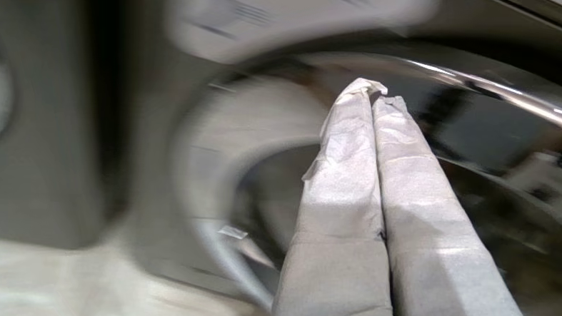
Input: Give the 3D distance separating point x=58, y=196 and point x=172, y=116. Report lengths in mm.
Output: 294mm
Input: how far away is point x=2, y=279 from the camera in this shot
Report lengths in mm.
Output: 955mm
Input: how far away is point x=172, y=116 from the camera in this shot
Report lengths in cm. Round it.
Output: 48cm
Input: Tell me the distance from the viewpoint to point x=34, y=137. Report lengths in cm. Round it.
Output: 56cm
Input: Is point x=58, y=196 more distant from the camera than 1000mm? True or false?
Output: false
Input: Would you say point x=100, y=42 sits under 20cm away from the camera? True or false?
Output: false
